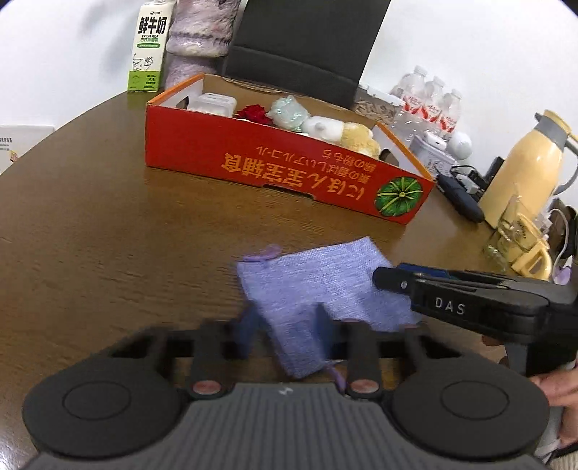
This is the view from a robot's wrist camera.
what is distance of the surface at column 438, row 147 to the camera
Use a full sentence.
The surface at column 438, row 147 is at a depth of 52.8 centimetres.
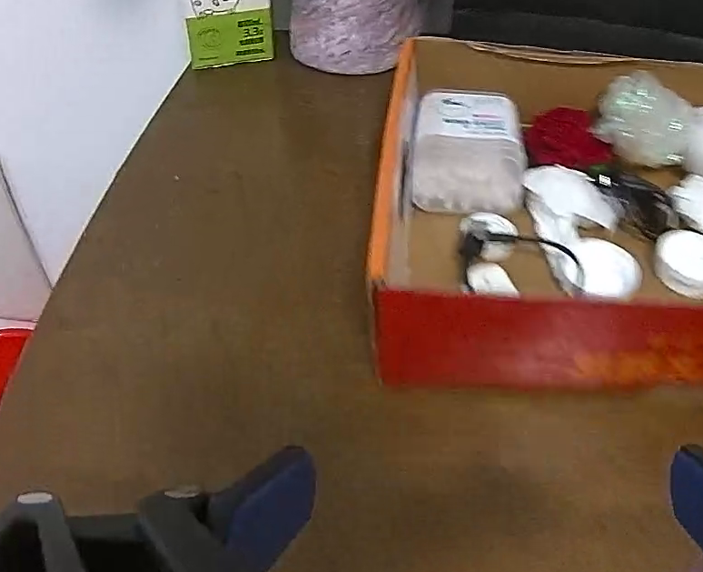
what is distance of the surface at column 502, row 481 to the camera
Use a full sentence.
The surface at column 502, row 481 is at a depth of 27.9 centimetres.
